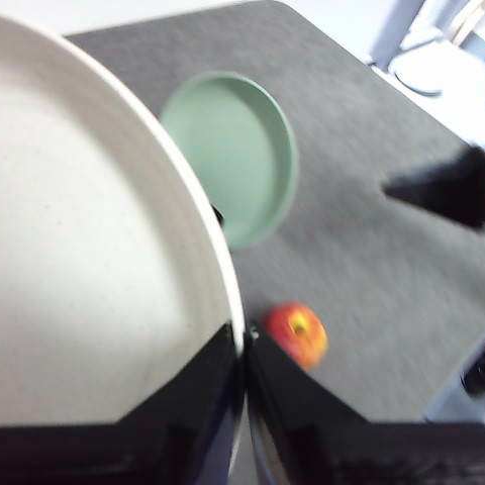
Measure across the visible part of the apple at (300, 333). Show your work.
Physical size ≈ 6.9 cm
Opposite edges: (274, 307), (322, 355)
Apparent size = √((322 − 274)² + (355 − 307)²) = 68 px
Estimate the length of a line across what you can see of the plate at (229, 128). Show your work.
Physical size ≈ 18.9 cm
Opposite edges: (199, 76), (279, 221)
Apparent size = √((279 − 199)² + (221 − 76)²) = 166 px
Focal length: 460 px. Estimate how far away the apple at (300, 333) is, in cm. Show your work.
Distance = focal length × physical size ÷ apparent size = 460 × 6.9 ÷ 68 = 46.7 cm
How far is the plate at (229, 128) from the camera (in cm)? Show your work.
Distance = focal length × physical size ÷ apparent size = 460 × 18.9 ÷ 166 = 52.4 cm
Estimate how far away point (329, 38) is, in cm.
99.5
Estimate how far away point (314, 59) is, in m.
0.927
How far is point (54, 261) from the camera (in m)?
0.155
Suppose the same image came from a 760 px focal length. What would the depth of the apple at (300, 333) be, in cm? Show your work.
Distance = focal length × physical size ÷ apparent size = 760 × 6.9 ÷ 68 = 77.1 cm
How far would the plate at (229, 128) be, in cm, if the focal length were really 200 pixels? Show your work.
Distance = focal length × physical size ÷ apparent size = 200 × 18.9 ÷ 166 = 22.8 cm
